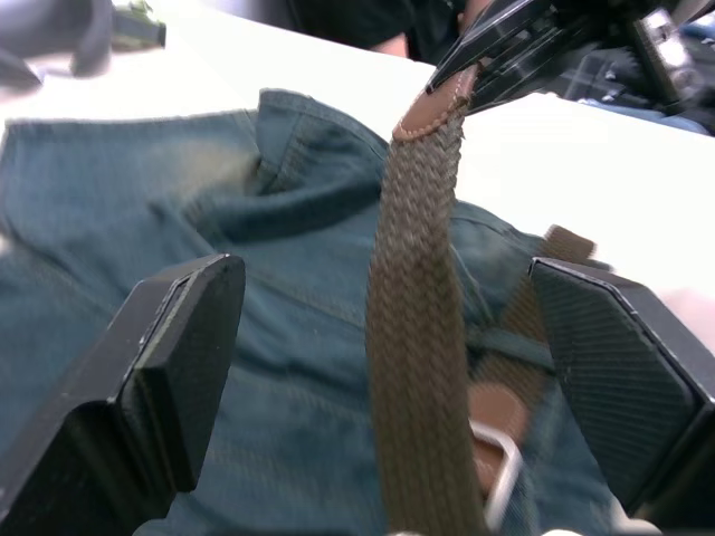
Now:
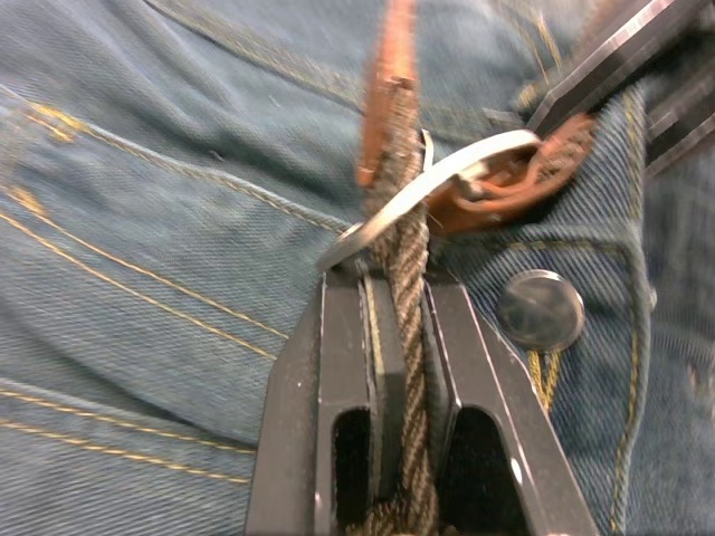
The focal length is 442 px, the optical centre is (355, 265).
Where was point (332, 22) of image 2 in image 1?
[346, 269]
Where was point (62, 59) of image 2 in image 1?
hidden
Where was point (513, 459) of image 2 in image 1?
out of view
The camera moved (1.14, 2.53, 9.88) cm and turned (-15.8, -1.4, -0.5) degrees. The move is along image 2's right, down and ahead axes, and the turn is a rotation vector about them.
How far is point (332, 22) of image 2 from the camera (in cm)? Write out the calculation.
Same point in image 1: (346, 269)
Lens distortion: small
Corrected for the turn = (346, 269) rotated by (15.8, 1.4, 0.5) degrees = (357, 144)
Disparity in y = 144 − 22 = 122 px
Pixels from centre = 144 − 265 = -121 px
Depth = (focal length × move down − pixels from centre × move ahead) ÷ disparity = (442 × 2.53 − (-121) × 9.88) ÷ 122 = (1118.26 − (-1195.48)) ÷ 122 = 2313.74 ÷ 122 = 19.0 cm
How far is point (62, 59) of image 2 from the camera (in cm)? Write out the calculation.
Same point in image 1: hidden, so can't triangulate
Estimated depth ≈ 14.5 cm
